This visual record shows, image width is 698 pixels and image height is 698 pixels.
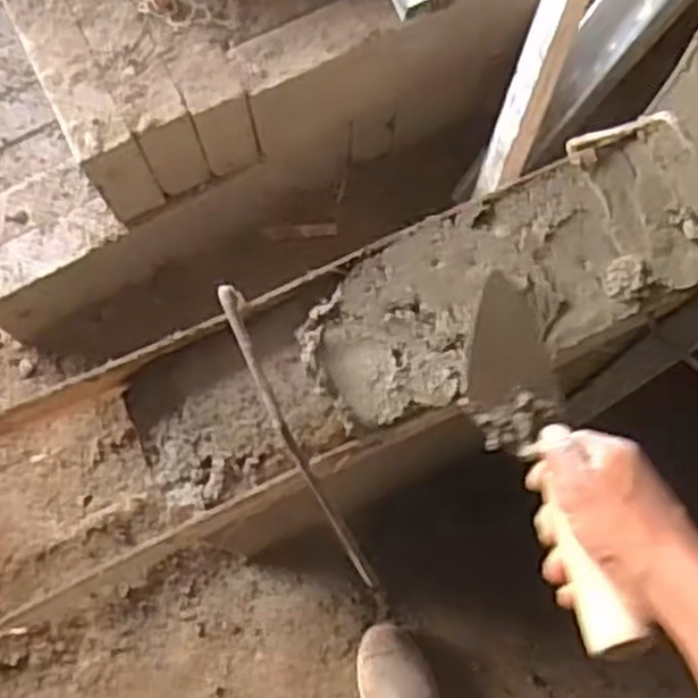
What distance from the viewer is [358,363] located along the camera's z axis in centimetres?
69.0

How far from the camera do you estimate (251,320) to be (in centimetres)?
70.9

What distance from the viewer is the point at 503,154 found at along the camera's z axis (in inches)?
44.91

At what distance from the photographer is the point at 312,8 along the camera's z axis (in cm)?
111.6

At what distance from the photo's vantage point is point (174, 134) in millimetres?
1103

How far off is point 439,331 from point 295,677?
30.51 inches

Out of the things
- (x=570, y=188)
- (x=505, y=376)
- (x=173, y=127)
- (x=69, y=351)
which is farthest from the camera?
(x=69, y=351)

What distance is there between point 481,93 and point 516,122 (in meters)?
0.292

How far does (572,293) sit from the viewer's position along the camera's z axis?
0.713m

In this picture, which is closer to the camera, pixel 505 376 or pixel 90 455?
pixel 505 376

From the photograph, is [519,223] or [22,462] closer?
[519,223]

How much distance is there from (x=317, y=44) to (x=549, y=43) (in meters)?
0.284

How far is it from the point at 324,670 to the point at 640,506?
87.6 centimetres

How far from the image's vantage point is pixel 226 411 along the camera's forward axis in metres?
0.700

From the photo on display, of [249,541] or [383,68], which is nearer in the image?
[383,68]

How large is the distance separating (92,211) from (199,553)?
51.8cm

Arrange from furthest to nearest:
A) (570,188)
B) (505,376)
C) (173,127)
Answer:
(173,127) > (570,188) > (505,376)

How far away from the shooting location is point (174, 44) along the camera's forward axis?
43.23 inches

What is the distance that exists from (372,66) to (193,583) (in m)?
0.776

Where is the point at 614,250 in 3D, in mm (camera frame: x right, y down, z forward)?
(213, -80, 726)

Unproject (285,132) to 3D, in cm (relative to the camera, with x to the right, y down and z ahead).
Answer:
(-9.1, -30.9, 125.8)

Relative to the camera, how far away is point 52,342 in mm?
1366

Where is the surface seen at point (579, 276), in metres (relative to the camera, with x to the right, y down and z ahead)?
(0.183, -0.058, 0.719)
